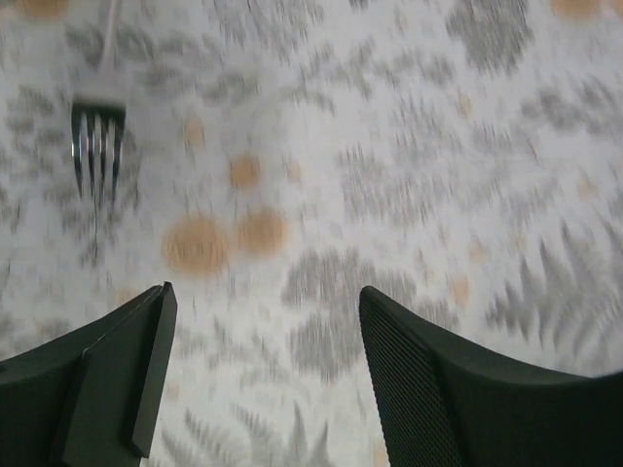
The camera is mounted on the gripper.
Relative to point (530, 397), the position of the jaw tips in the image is higher.
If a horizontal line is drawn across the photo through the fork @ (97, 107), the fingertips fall below it.
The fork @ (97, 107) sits 15 cm from the gripper's fingertips.
